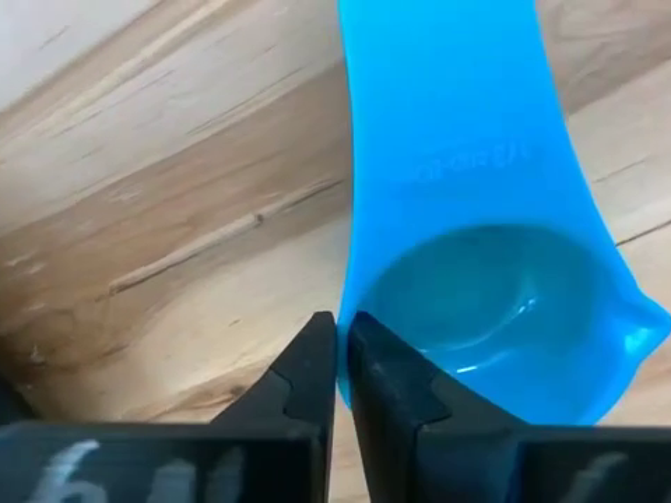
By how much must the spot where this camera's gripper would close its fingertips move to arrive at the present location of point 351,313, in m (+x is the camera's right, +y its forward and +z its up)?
(0.001, 0.000, 0.005)

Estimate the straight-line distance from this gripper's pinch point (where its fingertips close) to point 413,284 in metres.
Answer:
0.025

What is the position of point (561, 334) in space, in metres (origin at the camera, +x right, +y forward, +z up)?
(0.062, 0.129, -0.023)

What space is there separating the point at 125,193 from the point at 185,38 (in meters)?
0.044

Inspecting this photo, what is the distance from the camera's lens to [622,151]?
11.8 centimetres

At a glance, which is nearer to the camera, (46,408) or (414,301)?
(414,301)

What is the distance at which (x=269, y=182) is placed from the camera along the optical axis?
120mm

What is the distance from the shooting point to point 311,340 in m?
0.087

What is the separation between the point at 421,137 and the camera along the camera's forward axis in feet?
0.362

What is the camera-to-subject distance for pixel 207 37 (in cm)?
10.6

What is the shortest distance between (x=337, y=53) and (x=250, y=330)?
8.2 centimetres

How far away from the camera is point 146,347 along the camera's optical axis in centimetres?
14.2

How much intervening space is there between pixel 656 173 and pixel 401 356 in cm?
8.8

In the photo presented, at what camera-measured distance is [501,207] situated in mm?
117

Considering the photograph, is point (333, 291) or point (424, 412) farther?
point (333, 291)

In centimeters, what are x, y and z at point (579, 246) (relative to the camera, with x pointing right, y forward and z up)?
(6.2, 12.0, 0.1)

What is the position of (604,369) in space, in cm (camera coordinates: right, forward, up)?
(7.3, 12.8, -3.2)

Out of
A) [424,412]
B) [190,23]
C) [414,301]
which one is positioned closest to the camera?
[424,412]

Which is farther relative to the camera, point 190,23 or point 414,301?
point 414,301

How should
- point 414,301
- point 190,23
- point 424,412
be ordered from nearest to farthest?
point 424,412 < point 190,23 < point 414,301

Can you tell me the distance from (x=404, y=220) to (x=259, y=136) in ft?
0.140

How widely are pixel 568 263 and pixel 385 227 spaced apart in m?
0.050

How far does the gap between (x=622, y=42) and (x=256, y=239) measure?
10.0 cm

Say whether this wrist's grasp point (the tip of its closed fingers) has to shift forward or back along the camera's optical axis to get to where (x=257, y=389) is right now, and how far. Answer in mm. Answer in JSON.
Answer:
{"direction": "back", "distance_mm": 43}

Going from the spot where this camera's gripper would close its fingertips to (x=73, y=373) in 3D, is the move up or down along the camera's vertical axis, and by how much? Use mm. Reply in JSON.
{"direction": "down", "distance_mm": 21}

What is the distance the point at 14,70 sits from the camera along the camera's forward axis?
0.357 feet

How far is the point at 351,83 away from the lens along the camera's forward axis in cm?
10.7
